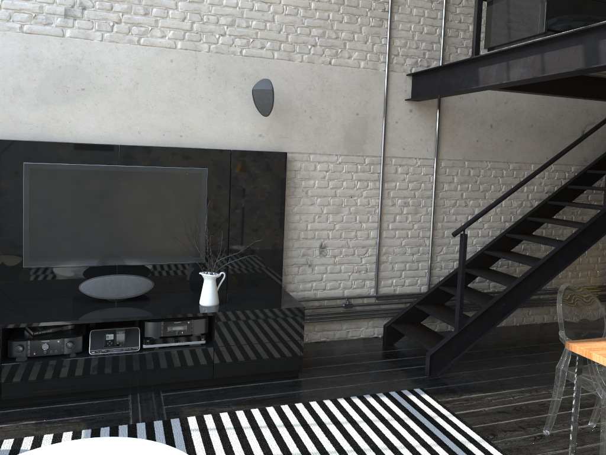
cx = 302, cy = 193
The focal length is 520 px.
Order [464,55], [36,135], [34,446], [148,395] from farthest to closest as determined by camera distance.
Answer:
1. [464,55]
2. [36,135]
3. [148,395]
4. [34,446]

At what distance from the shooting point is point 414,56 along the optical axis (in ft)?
16.1

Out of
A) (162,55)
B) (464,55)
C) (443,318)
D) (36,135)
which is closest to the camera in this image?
(36,135)

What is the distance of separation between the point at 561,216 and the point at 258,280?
341cm

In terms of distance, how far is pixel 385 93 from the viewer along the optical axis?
482 centimetres

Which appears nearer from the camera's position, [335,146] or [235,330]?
[235,330]

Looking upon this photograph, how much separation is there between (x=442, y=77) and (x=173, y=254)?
2676 mm

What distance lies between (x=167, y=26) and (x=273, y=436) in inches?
122

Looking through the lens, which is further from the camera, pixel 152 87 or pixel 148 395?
pixel 152 87

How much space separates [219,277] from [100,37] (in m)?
2.11

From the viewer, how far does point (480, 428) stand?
11.0 ft

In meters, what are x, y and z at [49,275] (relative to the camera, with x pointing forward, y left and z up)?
(3.94, 1.91, -0.61)

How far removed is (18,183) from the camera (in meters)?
3.82

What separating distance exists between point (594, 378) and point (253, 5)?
3.61 m

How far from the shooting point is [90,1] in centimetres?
397

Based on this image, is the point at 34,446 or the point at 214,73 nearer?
the point at 34,446

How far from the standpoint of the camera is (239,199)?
4.37 m

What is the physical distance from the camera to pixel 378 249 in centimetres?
491

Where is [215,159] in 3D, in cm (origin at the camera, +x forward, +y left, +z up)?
(428, 72, 28)

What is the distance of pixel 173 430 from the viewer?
3163mm

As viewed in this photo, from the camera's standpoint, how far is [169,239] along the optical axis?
4141 millimetres

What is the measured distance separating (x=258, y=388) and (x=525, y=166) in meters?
3.54

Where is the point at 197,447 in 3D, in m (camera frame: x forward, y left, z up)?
(2.99, 0.60, -1.45)
